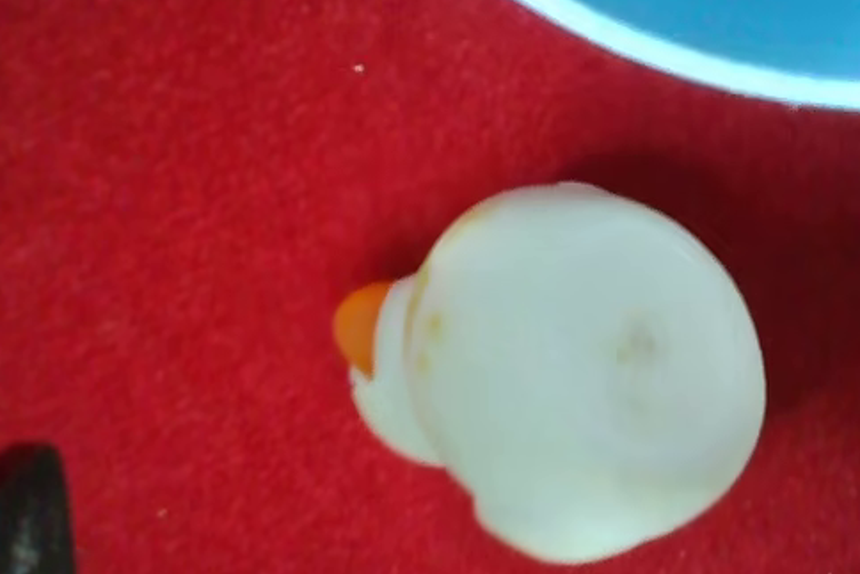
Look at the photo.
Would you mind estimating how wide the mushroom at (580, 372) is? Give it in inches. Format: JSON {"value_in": 1.6}
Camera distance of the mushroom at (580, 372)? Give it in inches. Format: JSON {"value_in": 4.7}
